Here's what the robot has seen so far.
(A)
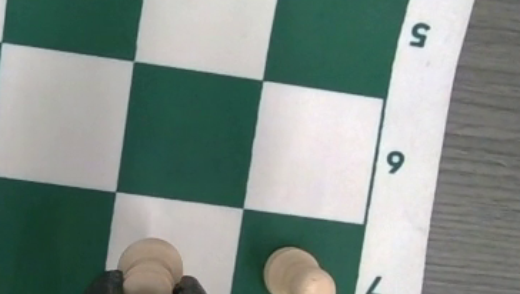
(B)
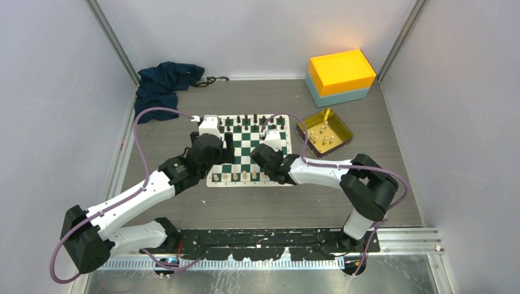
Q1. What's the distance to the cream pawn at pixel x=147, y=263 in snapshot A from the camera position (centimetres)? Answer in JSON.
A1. {"value_cm": 13.7}

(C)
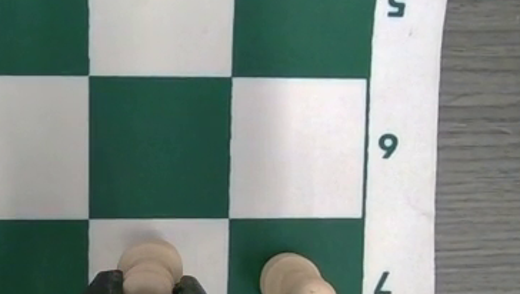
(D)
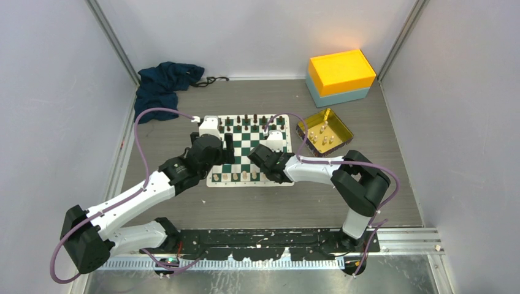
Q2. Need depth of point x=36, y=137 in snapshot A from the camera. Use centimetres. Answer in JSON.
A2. {"value_cm": 16.6}

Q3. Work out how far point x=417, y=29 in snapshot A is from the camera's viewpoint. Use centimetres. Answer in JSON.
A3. {"value_cm": 19.1}

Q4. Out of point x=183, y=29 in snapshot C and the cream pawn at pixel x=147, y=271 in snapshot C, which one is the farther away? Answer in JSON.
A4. {"value": "point x=183, y=29 in snapshot C"}

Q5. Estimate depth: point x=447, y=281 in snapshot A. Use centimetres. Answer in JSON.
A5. {"value_cm": 19.5}

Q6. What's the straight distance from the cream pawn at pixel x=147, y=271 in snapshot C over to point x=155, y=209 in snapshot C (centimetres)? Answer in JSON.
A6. {"value_cm": 3.1}

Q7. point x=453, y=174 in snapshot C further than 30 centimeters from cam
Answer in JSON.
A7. {"value": false}

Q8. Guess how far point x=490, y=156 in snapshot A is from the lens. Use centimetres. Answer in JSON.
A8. {"value_cm": 19.8}

